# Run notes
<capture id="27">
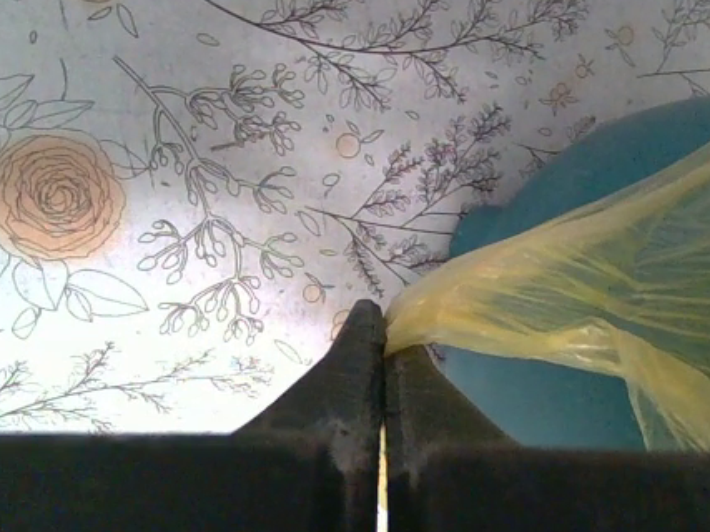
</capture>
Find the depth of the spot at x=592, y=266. about 147 mm
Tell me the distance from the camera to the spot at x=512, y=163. about 262 mm
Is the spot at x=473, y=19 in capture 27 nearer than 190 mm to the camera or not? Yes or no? no
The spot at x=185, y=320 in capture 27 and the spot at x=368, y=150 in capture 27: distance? about 88 mm
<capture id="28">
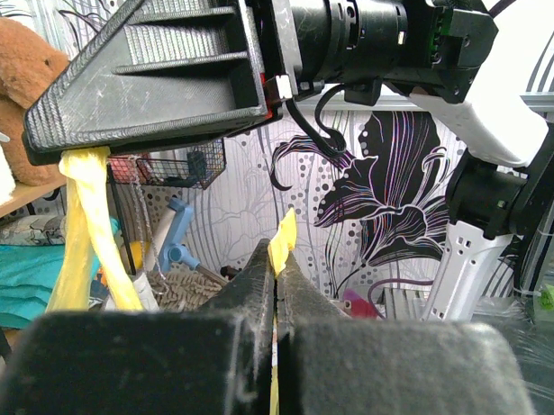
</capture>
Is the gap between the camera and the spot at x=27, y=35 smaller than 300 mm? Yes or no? no
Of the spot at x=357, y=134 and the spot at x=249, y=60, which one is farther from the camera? the spot at x=357, y=134
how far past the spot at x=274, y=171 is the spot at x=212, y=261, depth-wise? about 149 mm
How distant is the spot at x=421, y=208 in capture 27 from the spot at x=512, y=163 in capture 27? about 45 mm
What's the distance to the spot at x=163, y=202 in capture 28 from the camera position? about 879 mm
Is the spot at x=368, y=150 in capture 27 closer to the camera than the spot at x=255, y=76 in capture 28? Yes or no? no
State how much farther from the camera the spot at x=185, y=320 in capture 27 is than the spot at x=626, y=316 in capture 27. about 80 mm
